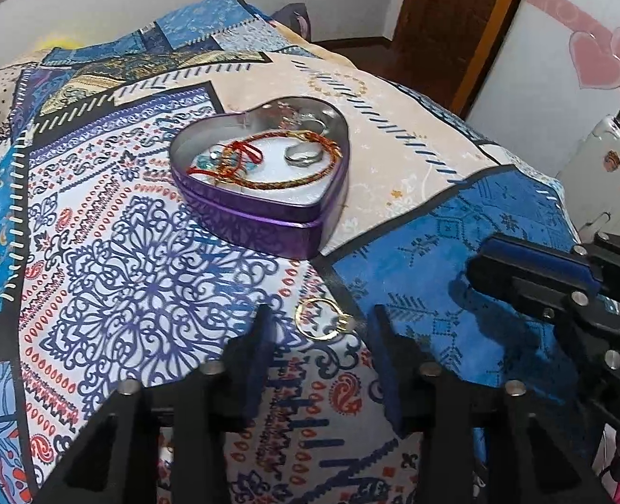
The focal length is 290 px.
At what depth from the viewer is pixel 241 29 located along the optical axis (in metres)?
0.455

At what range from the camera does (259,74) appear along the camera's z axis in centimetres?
23.0

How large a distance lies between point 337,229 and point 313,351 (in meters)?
0.062

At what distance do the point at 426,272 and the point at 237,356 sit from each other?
3.65 inches

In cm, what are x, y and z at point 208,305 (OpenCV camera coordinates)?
(-4.5, 2.4, 12.3)

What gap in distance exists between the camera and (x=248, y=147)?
0.500 ft

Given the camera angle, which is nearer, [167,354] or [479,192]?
[167,354]

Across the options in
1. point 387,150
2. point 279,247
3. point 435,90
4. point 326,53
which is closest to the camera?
point 279,247

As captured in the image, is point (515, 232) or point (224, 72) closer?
point (515, 232)

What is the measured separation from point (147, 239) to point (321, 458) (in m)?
0.134

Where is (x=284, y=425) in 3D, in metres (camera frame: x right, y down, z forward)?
(-0.011, 0.067, 0.097)

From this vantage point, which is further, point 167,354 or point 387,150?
point 387,150

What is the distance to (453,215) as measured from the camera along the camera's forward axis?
14.7 cm

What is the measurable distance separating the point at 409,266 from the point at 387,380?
0.208ft

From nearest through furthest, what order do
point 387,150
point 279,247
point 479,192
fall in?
point 279,247 → point 479,192 → point 387,150

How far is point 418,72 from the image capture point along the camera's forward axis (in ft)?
5.133

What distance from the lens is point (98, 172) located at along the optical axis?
157 mm

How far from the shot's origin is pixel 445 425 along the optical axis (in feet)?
0.178

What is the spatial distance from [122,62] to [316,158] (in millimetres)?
249

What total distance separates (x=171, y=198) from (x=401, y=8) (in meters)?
2.138

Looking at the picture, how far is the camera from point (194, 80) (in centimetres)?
20.5

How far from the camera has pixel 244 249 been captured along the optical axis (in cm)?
13.9

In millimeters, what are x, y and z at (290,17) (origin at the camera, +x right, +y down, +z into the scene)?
(-106, -1069, 1012)
